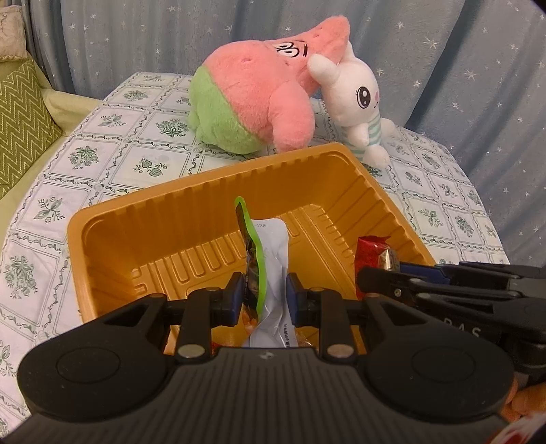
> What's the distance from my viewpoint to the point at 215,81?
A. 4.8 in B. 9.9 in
B
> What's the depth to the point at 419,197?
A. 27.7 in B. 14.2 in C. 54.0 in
B
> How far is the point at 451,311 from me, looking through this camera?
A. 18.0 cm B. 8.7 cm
B
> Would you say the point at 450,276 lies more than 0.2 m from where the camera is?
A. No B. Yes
A
